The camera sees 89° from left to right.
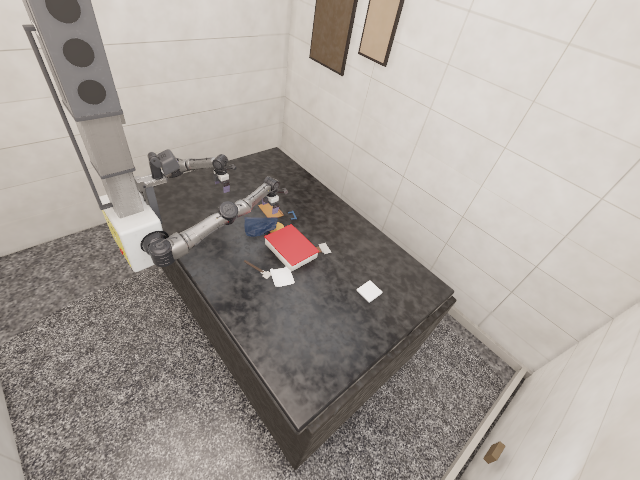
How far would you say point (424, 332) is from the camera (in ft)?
6.363

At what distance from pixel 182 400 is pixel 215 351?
375 mm

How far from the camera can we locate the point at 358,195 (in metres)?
3.320

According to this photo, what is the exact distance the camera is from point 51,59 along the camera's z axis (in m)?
0.981

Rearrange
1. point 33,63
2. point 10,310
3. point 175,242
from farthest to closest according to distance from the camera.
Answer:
1. point 10,310
2. point 33,63
3. point 175,242

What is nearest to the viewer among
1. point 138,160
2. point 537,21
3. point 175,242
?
point 175,242

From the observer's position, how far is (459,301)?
2.875m

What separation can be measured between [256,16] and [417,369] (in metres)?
3.258

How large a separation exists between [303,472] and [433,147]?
237.8 centimetres

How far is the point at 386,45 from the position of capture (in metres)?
2.425

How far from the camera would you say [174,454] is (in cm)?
195.1

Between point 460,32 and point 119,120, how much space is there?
201.3cm

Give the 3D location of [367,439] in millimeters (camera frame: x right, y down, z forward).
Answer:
(314, 1320, 2164)

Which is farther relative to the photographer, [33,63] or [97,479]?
[33,63]

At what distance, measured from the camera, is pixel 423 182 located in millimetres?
2677

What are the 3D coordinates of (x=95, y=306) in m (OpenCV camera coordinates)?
(-1.731, 0.513, 2.522)

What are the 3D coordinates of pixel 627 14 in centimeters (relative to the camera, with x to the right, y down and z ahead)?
(141.0, -103.4, 150.0)

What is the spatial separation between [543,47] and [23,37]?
3.046 metres

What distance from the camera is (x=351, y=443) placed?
2.133 m

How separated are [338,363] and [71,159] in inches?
102.47

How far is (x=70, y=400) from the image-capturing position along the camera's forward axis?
6.767 feet

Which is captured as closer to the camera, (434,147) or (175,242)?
(175,242)
